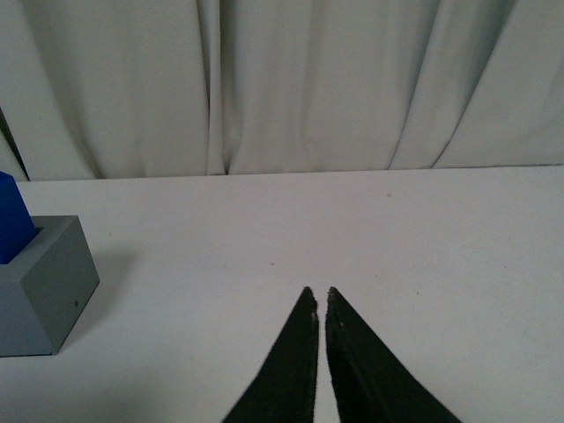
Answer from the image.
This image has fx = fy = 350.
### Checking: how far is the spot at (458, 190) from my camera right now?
573 mm

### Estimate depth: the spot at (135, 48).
478 mm

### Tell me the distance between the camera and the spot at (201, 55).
481 mm

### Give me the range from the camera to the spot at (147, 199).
538 mm

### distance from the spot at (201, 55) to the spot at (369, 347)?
495 mm

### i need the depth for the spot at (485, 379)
278 mm

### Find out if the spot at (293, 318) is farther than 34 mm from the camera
Yes

